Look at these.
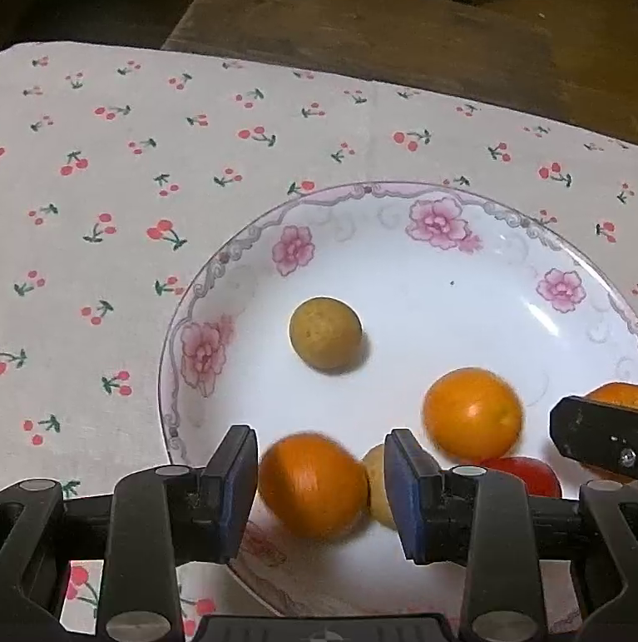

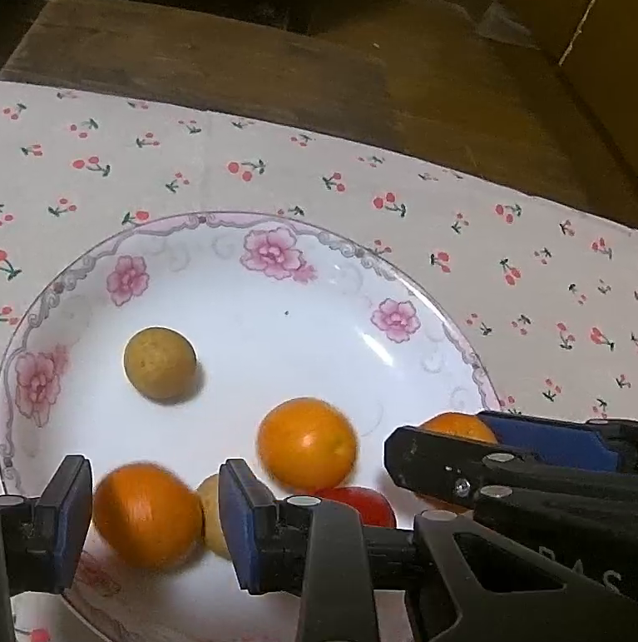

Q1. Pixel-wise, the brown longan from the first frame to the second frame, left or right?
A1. left

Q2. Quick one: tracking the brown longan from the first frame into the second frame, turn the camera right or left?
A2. left

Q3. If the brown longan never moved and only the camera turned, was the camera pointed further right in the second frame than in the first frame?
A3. yes

